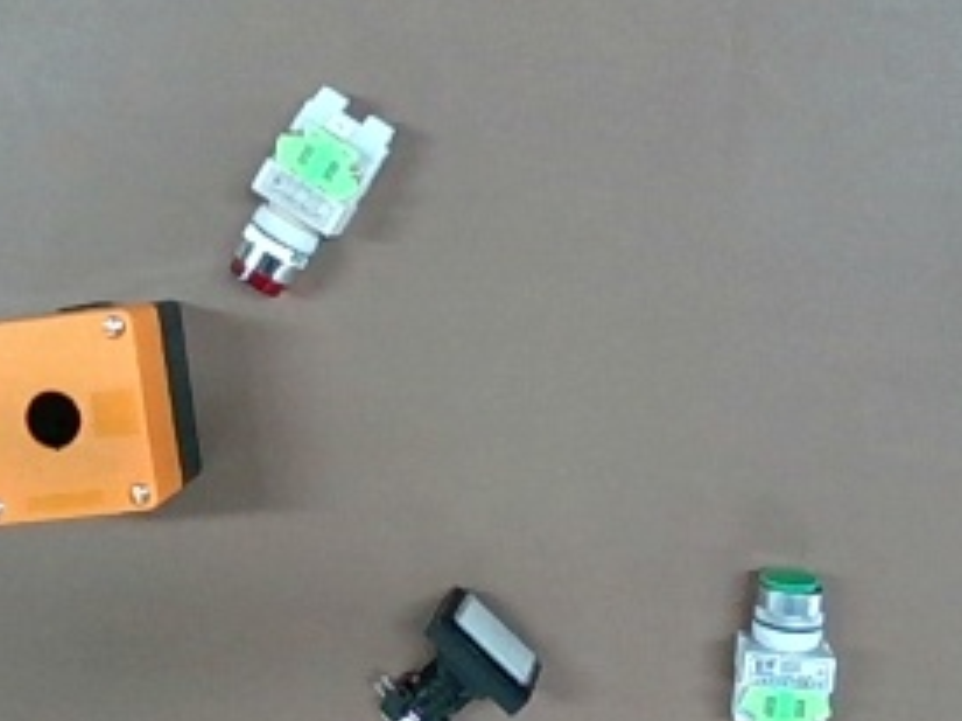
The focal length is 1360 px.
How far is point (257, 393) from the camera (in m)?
0.57
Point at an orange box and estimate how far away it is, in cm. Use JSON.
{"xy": [71, 414], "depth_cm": 52.2}
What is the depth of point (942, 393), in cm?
55.6
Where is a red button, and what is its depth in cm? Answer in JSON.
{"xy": [309, 180], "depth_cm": 53.3}
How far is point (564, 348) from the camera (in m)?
0.56
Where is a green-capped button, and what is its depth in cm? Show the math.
Position in the image: (781, 659)
Endpoints: (736, 652), (830, 652)
Size in the image = 830 − 736 = 94 px
Physical size ≈ 3.8 cm
Distance from the camera = focal length × physical size ÷ size in the image = 1360 × 3.8 ÷ 94 = 55.0 cm
